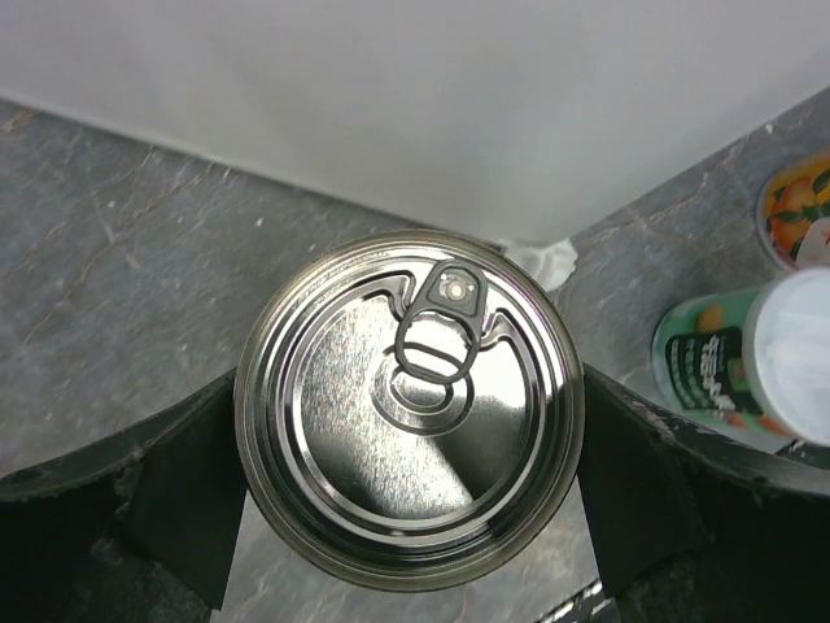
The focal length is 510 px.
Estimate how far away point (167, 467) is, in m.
0.09
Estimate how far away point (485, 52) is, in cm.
11.3
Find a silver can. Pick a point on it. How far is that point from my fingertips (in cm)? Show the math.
Where the fingertips would meet: pixel (415, 376), depth ≈ 14.9 cm
Silver can: pixel (410, 401), depth ≈ 11.8 cm
Ahead = object depth − fingertip depth = 11.8 − 14.9 = -3.1 cm
Right of the fingertips ≈ -0.1 cm
Down from the fingertips ≈ 0.2 cm
Total distance = √(ahead² + right² + down²) = √((-3.1)² + (-0.1)² + 0.2²) = 3.1 cm
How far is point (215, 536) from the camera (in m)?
0.11
